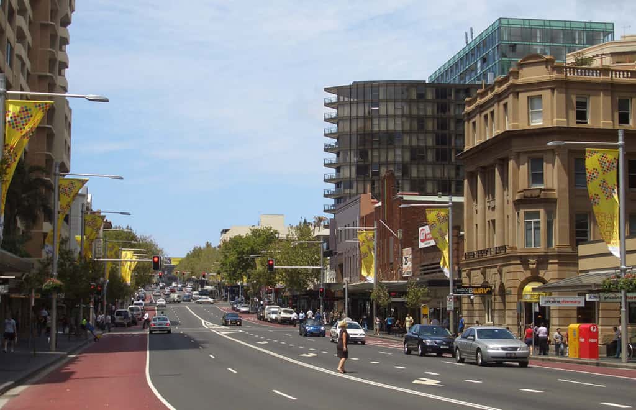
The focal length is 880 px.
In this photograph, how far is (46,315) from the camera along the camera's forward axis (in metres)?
64.2

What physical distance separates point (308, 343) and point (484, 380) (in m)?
29.2

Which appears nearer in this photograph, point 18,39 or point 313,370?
point 313,370

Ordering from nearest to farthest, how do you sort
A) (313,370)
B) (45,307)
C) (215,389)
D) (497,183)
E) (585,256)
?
(215,389) < (313,370) < (585,256) < (497,183) < (45,307)

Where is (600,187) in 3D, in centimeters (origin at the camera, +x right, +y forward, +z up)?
(1182, 3678, 71)

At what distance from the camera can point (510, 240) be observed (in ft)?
181

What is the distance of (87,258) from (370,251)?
24861 millimetres

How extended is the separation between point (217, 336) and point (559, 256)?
2530cm

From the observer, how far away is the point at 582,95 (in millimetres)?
53688

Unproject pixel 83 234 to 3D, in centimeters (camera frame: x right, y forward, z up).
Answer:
(-1523, 5719, -192)

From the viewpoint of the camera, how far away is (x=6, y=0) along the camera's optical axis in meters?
54.9

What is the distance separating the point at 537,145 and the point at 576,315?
1054cm

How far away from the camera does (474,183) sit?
206 ft

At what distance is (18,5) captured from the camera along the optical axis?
61.8 meters

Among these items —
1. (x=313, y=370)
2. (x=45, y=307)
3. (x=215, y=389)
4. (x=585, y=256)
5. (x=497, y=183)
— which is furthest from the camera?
(x=45, y=307)

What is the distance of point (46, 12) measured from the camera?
235 feet

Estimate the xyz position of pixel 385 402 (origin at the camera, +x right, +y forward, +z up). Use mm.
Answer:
(1505, 19656, -4404)

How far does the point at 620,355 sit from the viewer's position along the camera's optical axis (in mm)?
38156

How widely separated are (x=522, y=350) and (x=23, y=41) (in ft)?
151

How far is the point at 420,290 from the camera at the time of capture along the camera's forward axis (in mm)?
63156

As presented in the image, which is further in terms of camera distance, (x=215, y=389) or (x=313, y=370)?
(x=313, y=370)

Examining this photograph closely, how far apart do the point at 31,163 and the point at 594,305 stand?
44865 millimetres
